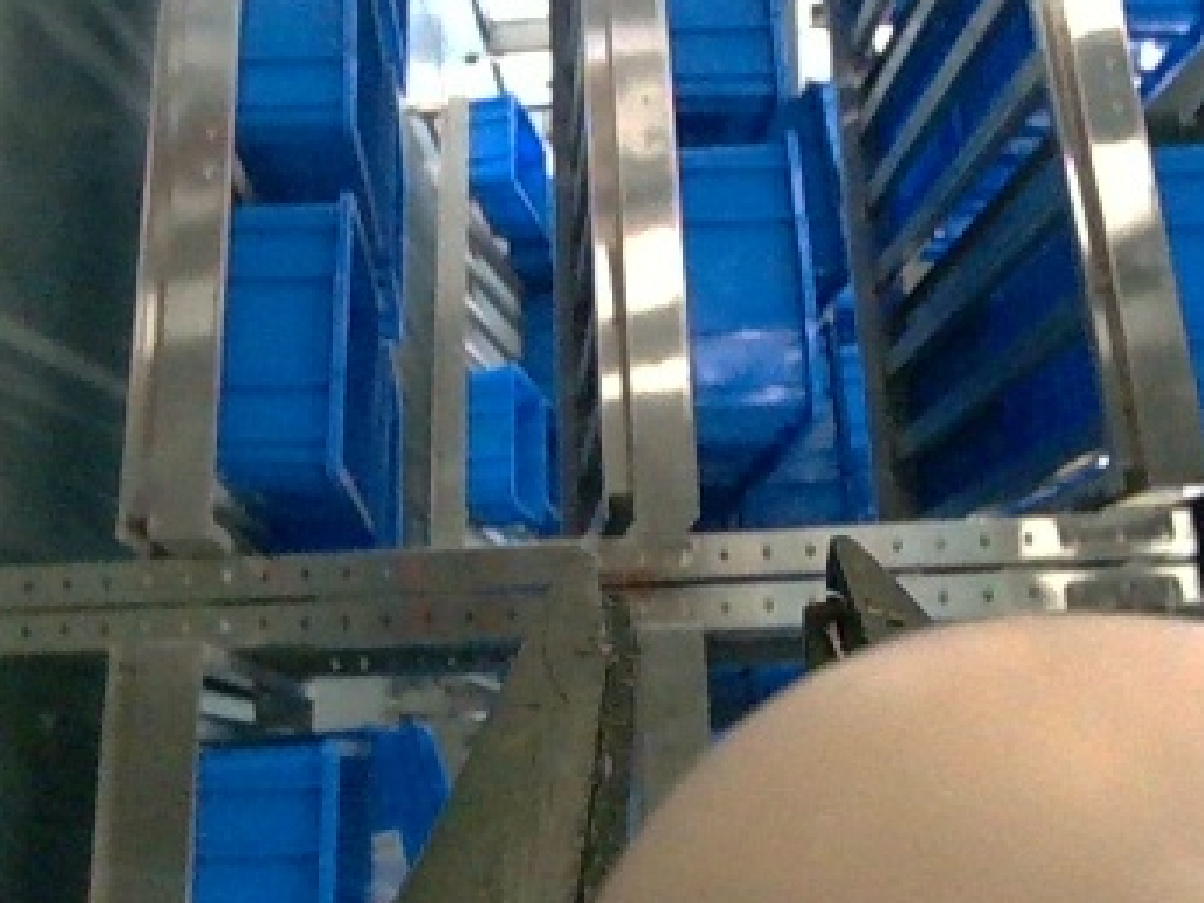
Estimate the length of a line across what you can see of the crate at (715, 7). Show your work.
Actual size ≈ 14.3 cm
Edges: (670, 11), (782, 2)
Size in pixels = √((782 - 670)² + (11 - 2)²) = 112 px
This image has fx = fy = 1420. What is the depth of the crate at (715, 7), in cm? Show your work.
Depth = focal length × actual size / size in pixels = 1420 × 14.3 / 112 = 181.3 cm
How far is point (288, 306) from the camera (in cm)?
171.1
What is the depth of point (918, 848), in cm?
6.8
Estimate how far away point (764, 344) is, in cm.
162.1
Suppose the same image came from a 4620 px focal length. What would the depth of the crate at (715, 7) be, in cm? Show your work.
Depth = focal length × actual size / size in pixels = 4620 × 14.3 / 112 = 589.9 cm
